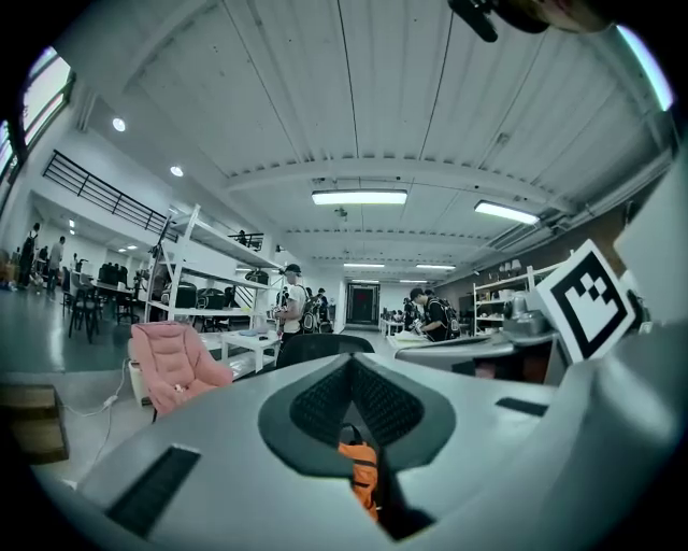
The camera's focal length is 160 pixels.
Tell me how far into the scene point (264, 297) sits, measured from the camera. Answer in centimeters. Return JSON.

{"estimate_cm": 294.8}

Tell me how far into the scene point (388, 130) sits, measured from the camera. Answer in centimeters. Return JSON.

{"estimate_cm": 128.3}

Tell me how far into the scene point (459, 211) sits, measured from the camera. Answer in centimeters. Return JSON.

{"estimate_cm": 237.9}

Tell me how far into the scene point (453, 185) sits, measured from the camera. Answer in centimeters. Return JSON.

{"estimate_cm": 185.9}

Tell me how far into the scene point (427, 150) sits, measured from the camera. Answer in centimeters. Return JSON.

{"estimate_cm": 143.0}

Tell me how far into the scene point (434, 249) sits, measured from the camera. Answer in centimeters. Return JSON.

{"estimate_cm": 390.5}

